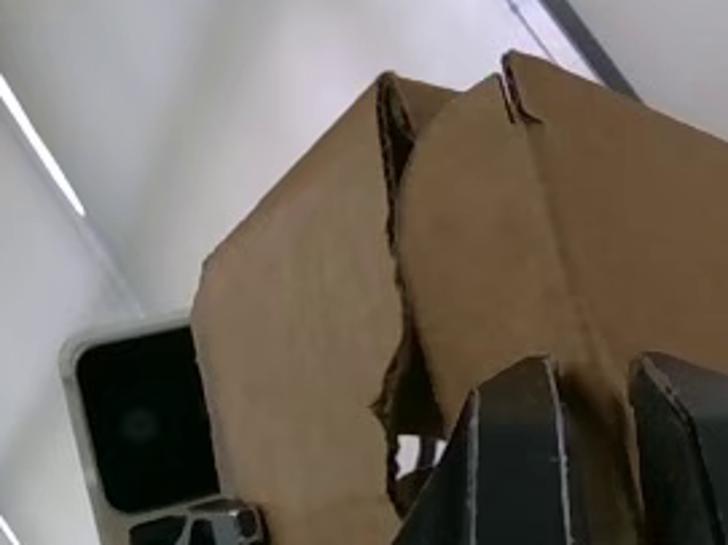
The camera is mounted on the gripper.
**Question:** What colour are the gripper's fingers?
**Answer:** They are dark grey, almost black.

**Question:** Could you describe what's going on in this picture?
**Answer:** Folded, torn-edged cardboard fills much of the view, with two dark gripper fingers reaching in from the bottom. Behind it are pale, smooth surfaces with a bright strip at the left, and a dark panel with rounded corners and a light frame sits at the lower left.

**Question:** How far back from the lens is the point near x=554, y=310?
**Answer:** Around 104 mm

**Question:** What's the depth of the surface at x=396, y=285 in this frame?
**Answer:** Around 126 mm

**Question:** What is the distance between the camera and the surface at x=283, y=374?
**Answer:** Around 153 mm

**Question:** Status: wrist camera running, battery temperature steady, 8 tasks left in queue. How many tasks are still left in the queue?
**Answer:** 8 tasks

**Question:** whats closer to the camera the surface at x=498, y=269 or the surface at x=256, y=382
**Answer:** The surface at x=498, y=269

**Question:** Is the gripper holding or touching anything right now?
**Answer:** It looks to be at the cardboard, with a creased part of it between the fingers, though I can't tell whether it is gripping firmly.

